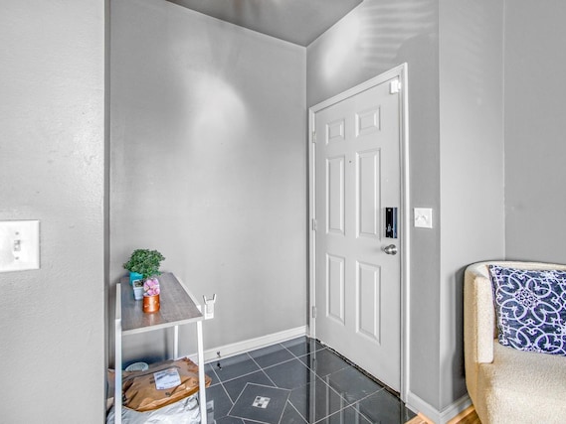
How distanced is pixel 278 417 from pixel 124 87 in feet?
7.64

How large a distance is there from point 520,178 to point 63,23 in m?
2.40

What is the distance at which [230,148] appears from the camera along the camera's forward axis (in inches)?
96.5

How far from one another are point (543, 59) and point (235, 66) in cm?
213

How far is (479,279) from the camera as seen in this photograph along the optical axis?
1.51 m

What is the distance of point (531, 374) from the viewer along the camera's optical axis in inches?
50.4

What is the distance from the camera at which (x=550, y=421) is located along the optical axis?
46.3 inches

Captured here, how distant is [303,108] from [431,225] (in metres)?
1.66

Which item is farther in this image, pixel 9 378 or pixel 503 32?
pixel 503 32

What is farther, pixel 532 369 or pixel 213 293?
pixel 213 293

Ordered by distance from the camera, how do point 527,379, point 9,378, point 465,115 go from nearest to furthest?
1. point 9,378
2. point 527,379
3. point 465,115

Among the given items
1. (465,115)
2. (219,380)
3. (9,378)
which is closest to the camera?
(9,378)

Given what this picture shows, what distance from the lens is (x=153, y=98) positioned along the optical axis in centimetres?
217

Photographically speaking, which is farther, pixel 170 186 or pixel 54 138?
pixel 170 186

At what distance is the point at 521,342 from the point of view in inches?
58.7

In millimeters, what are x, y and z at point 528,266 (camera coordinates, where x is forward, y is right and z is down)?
(1745, 1483, 330)

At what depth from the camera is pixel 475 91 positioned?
181 centimetres

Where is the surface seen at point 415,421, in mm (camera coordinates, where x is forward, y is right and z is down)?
(1662, 752, 1190)

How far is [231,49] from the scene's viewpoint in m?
2.44

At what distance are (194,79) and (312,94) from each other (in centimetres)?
103

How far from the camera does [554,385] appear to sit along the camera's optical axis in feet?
3.98

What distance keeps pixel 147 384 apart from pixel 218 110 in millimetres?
1898

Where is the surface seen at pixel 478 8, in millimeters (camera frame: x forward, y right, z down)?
(1824, 1230, -1278)
